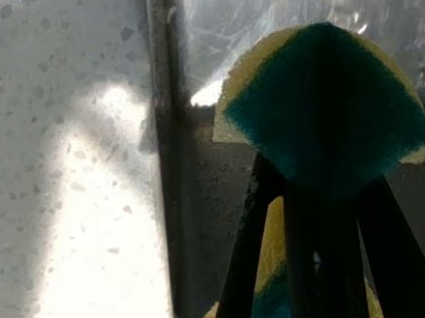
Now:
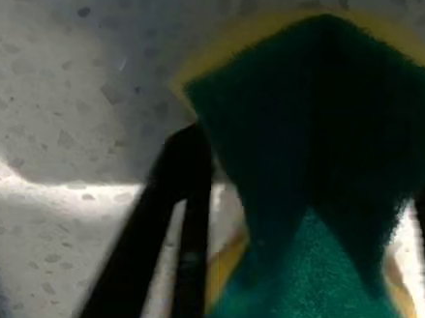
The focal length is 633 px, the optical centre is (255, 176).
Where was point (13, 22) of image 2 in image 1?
out of view
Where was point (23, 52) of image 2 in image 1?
out of view
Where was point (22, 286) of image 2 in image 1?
out of view
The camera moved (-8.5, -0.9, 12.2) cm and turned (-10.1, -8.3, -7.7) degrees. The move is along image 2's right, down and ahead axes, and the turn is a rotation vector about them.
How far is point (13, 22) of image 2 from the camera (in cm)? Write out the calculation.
Same point in image 1: out of view, so can't triangulate
Depth ≈ 11.4 cm
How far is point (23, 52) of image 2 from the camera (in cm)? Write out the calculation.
Same point in image 1: out of view, so can't triangulate
Depth ≈ 11.8 cm
